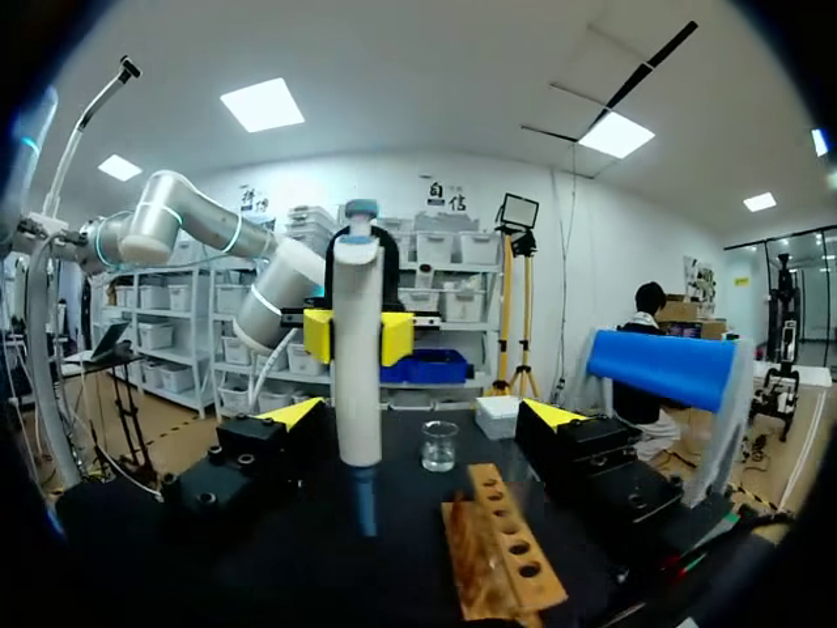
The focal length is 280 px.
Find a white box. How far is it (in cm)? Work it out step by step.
Location: (434, 245)
Edge pixels: (416, 248), (451, 248)
Span in the image = 451 - 416 = 35 px
Real span ≈ 25.4 cm
Distance from the camera = focal length × real span / span in the image = 280 × 25.4 / 35 = 203.2 cm
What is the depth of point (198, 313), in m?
1.933
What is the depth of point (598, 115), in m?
1.516
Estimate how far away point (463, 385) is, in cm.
187.7
